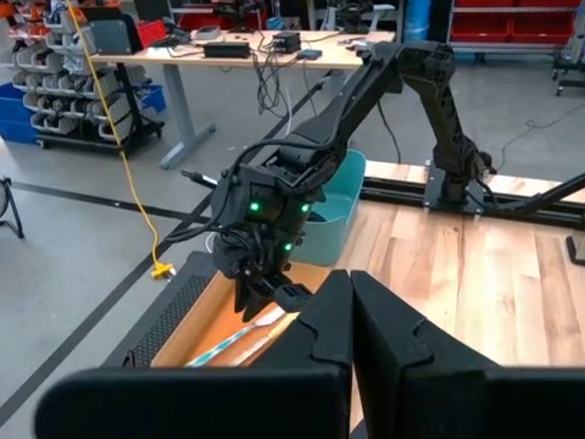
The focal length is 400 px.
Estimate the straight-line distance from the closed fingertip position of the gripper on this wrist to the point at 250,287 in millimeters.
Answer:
429

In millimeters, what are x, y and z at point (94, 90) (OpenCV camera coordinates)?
(-1363, -888, 2790)

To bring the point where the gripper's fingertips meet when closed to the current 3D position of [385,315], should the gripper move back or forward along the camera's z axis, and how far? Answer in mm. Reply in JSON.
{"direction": "back", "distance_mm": 33}

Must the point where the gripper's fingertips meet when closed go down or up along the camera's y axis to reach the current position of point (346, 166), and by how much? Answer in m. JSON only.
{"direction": "up", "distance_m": 0.138}

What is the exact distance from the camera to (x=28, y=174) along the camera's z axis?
299.6 centimetres

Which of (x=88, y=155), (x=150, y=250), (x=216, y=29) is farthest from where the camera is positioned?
(x=88, y=155)

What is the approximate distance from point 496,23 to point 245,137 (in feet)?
9.447

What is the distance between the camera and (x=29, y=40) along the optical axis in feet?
9.316

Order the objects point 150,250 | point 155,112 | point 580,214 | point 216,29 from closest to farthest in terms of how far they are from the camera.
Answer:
point 580,214 < point 150,250 < point 216,29 < point 155,112

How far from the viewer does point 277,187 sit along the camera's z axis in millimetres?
468

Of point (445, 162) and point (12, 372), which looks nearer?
point (445, 162)

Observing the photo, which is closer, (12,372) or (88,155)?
(12,372)

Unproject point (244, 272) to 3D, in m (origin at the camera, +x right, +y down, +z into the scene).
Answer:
(-0.058, 0.065, 0.489)

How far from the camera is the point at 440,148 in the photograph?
2.454ft

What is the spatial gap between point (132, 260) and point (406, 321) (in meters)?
2.244

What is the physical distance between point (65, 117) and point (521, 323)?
10.869 feet

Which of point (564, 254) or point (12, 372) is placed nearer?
point (564, 254)

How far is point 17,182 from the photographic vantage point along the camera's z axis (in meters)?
2.922

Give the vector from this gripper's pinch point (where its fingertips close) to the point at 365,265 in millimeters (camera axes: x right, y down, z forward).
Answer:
(122, 67, 635)

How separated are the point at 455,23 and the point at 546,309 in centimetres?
424.1

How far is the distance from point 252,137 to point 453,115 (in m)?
2.682

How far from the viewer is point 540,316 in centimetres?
60.9

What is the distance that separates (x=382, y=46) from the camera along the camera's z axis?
550mm

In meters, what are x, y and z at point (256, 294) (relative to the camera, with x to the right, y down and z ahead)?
(-0.047, 0.099, 0.527)

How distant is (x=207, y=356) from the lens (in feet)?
1.990

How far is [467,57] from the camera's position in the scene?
4.295 m

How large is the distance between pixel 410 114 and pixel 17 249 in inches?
116.45
